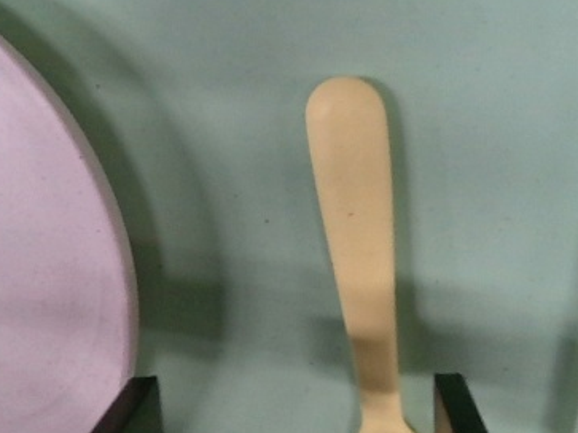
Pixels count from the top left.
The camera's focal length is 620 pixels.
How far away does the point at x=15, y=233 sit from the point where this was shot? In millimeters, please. The z-distance from the camera to the point at x=15, y=233 is 219 mm.
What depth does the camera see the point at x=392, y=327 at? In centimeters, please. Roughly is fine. In camera coordinates, the point at x=392, y=327 has a depth of 18 cm.
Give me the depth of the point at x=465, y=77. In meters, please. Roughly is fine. The z-distance from the camera to the point at x=465, y=77 is 0.16 m.
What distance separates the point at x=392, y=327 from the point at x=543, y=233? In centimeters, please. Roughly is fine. The point at x=543, y=233 lies at a distance from the point at x=392, y=327 of about 5 cm.
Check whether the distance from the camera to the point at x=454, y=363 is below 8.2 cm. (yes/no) no
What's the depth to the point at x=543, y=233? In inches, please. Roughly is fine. The range from the camera to the point at x=543, y=233 is 6 in.
